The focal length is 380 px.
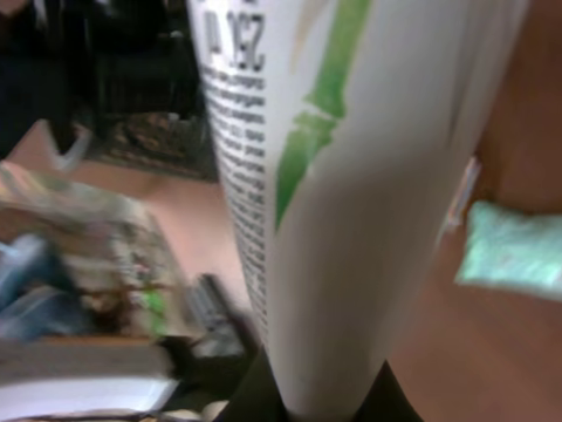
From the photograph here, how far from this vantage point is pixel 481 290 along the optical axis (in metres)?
0.39

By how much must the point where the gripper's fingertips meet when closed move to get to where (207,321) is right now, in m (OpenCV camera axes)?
(-0.129, 0.152, 0.557)

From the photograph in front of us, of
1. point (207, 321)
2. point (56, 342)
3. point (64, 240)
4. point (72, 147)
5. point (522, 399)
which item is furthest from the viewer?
point (64, 240)

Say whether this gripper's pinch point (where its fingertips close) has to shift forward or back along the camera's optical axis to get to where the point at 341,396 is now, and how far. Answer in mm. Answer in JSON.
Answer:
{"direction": "back", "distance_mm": 30}

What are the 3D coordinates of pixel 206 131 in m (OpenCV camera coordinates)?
(-0.111, -0.120, 0.587)

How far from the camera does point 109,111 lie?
0.842ft

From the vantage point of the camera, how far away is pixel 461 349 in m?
0.39

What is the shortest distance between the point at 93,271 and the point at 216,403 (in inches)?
76.50

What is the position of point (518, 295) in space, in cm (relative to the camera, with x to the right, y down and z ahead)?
(24.0, 8.6, 36.3)

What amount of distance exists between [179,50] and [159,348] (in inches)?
13.64

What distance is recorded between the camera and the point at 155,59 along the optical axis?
0.856 ft

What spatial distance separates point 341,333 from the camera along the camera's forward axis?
0.06 metres

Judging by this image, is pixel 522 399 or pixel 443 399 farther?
pixel 443 399

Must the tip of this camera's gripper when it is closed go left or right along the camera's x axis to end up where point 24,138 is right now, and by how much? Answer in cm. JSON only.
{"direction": "left", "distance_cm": 16.1}

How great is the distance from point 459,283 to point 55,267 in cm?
183.8

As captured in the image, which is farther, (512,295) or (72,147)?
(72,147)

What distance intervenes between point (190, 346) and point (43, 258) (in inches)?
59.42

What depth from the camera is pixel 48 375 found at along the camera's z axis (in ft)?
1.19

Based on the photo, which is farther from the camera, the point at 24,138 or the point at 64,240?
the point at 64,240

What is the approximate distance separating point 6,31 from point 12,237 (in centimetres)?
225.3

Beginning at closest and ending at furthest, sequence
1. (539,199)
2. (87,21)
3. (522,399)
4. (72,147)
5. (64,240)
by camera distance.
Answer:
(87,21) < (522,399) < (539,199) < (72,147) < (64,240)

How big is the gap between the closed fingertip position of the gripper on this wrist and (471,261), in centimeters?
34.2

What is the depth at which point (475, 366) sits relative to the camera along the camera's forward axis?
1.235 feet

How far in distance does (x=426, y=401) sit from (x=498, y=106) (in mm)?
344

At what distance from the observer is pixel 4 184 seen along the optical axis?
2388 mm

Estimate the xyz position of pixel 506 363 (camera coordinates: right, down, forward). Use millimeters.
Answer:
(224, 152, 358)

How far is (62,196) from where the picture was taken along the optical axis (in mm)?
2542
